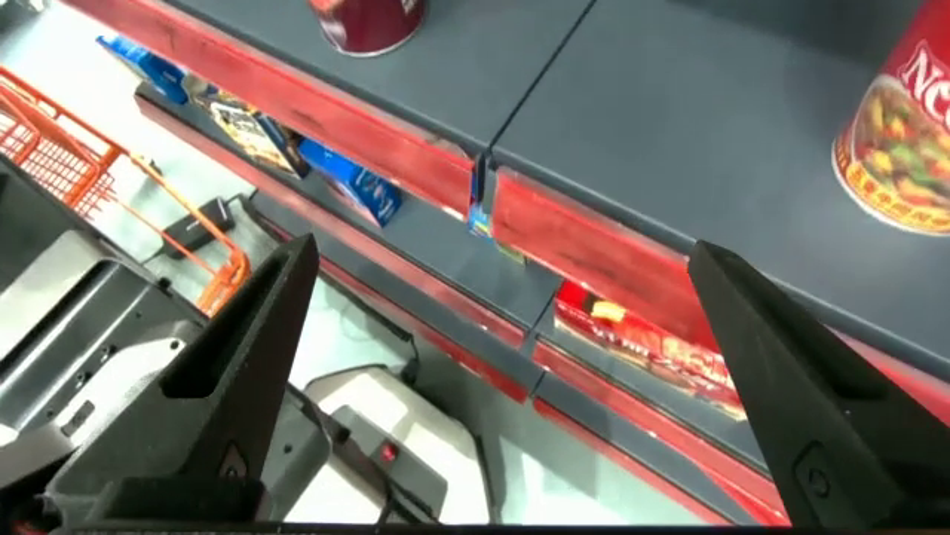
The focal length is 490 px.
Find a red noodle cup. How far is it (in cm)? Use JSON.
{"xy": [367, 27], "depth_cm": 26.7}
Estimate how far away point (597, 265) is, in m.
0.246
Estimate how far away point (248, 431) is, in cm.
8.5
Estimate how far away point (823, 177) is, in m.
0.221
